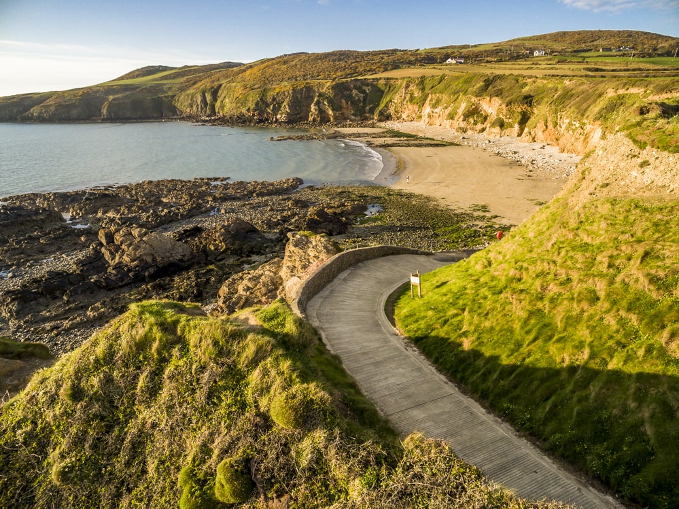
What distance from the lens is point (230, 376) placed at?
9.07m

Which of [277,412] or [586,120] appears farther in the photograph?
[586,120]

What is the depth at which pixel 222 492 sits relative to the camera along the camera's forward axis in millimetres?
7387

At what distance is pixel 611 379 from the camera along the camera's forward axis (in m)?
10.3

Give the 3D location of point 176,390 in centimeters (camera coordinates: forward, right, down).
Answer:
(908, -407, 339)

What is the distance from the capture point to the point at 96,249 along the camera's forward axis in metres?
33.2

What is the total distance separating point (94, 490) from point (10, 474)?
80.9 inches

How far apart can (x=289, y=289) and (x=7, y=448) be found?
43.0 ft

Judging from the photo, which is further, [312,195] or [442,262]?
[312,195]

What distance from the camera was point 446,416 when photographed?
36.6 ft

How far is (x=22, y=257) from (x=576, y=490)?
141 feet

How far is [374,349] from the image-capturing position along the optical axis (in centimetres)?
1457

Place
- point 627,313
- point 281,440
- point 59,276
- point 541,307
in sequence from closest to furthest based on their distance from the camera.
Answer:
point 281,440 < point 627,313 < point 541,307 < point 59,276

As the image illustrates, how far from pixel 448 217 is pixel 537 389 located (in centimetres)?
3191

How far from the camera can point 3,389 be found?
42.4ft

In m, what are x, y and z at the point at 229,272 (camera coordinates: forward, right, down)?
(30.94, -9.35, 1.50)

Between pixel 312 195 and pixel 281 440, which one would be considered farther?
pixel 312 195

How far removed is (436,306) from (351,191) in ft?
131

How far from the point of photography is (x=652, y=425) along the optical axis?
8992mm

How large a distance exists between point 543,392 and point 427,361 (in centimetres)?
398

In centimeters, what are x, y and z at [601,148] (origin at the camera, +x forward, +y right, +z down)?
(1730, 1243, -504)

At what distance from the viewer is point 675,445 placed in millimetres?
8438

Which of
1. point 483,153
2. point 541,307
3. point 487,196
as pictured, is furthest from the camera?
point 483,153
